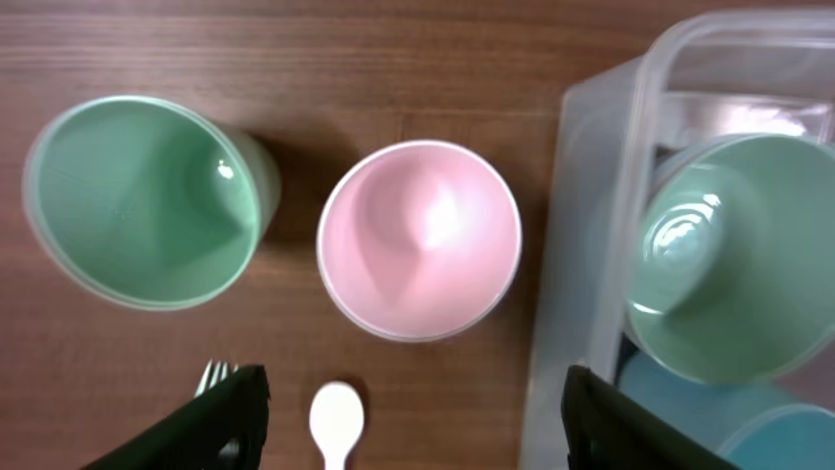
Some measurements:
Prompt: Does nudging the green cup @ (x=151, y=184) on its left side, as the camera sees it, move it farther or closer, relative to the pink cup @ (x=419, y=243)?
Response: closer

Prompt: Would sliding the green cup @ (x=151, y=184) a little leftward in the image bring it nearer to the pink cup @ (x=419, y=243)?
Response: no

